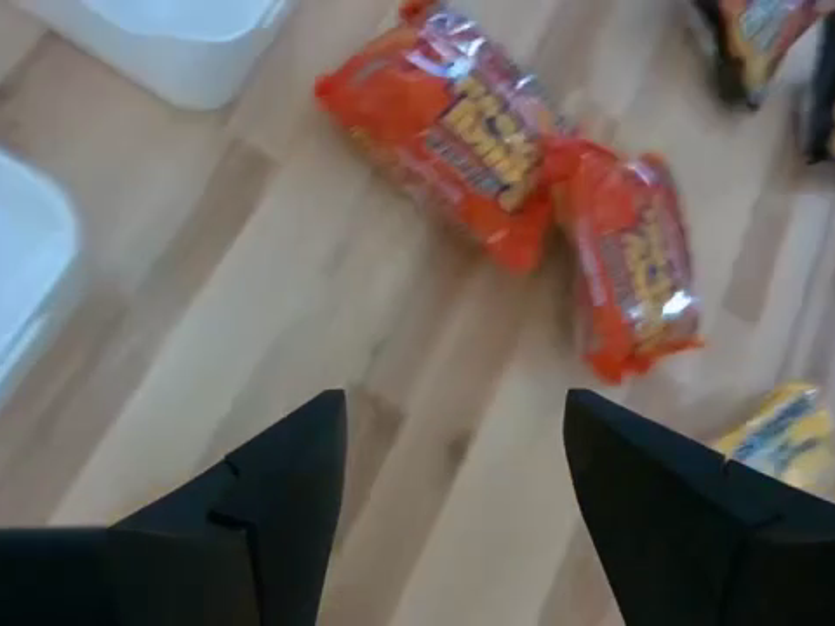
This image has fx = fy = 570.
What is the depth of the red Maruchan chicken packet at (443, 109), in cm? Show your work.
Physical size ≈ 13.8 cm
Endpoints: (373, 42), (553, 214)
Size in pixels = √((553 − 373)² + (214 − 42)²) = 249 px
Distance from the camera = focal length × physical size / size in pixels = 570 × 13.8 / 249 = 31.6 cm
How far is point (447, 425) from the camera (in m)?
0.33
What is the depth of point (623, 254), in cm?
32.4
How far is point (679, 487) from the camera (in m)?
0.07
